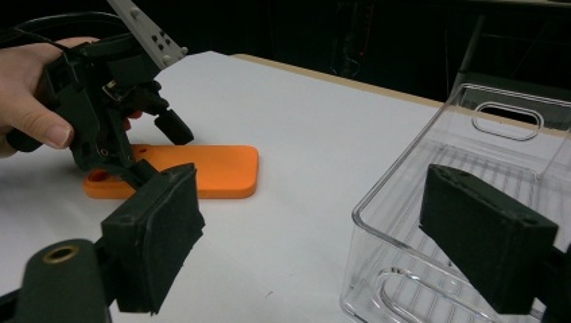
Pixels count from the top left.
Which is closer to the camera if you compare pixel 290,253 and the case seen at 204,170?
pixel 290,253
Which is closer to the camera if you compare pixel 247,310 and pixel 416,148?
pixel 247,310
Which is closer to the camera if you compare pixel 173,50 and pixel 45,170?
pixel 173,50
Which is closer to the camera if you compare pixel 466,62 and pixel 190,146?
pixel 190,146
How far are pixel 190,146 and the case seen at 204,170 from each other? Give it in mm. Number only.
50
Between pixel 45,170 and pixel 466,62, what's the distance? Give it in mm. Number only.
1686
